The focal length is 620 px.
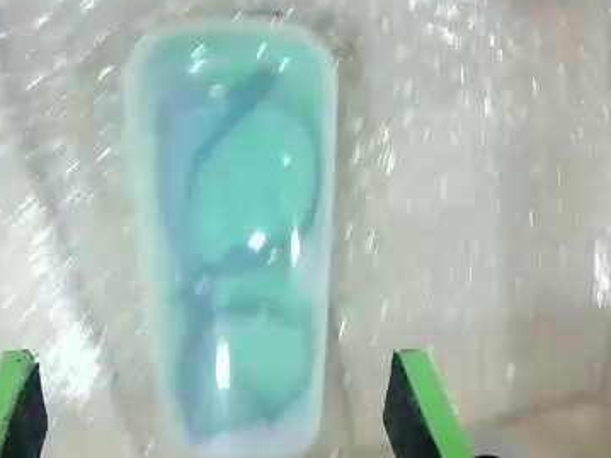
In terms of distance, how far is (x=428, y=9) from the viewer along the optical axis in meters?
0.184

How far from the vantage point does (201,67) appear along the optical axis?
171 millimetres

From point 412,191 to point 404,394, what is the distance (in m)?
0.098

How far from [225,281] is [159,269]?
31mm

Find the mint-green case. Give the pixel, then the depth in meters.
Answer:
(232,234), 0.190 meters

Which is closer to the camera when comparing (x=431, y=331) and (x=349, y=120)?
(x=349, y=120)

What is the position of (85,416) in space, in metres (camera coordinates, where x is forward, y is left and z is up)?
(0.248, 0.094, -0.082)

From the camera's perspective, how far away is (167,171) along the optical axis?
0.185 metres

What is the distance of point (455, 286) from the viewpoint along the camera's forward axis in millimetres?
231

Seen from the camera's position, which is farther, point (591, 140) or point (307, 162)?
point (591, 140)

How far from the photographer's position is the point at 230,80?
0.172m

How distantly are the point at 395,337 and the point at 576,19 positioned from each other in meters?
0.137

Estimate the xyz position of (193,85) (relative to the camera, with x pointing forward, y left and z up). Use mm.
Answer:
(172, 32, 41)

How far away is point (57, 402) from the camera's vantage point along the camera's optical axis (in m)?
0.243

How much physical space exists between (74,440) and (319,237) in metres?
0.151

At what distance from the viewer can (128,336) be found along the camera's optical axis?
0.230 m

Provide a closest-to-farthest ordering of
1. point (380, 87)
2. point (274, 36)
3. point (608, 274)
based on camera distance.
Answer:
point (274, 36) < point (380, 87) < point (608, 274)

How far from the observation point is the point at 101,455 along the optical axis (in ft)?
0.851
